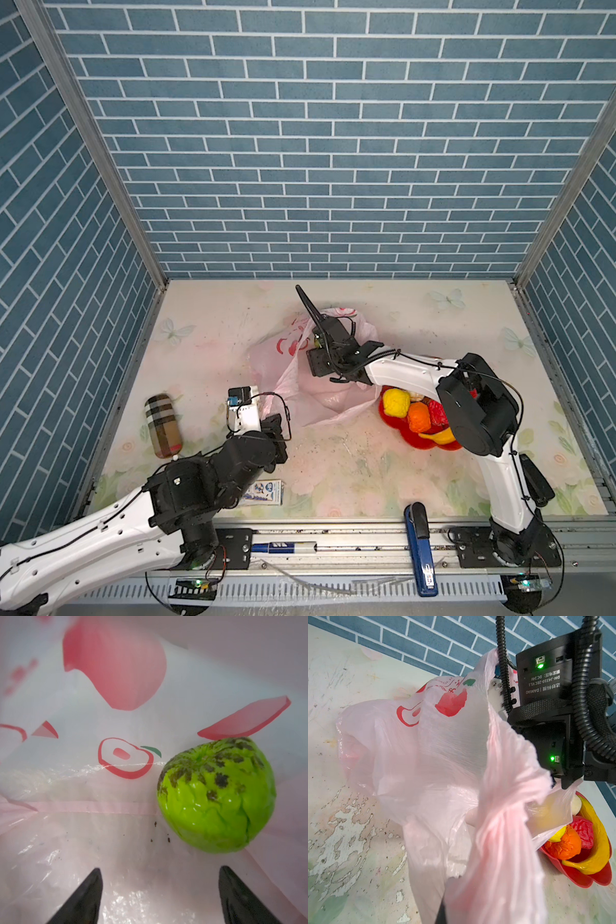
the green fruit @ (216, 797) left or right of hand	right
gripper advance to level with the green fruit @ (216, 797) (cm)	2
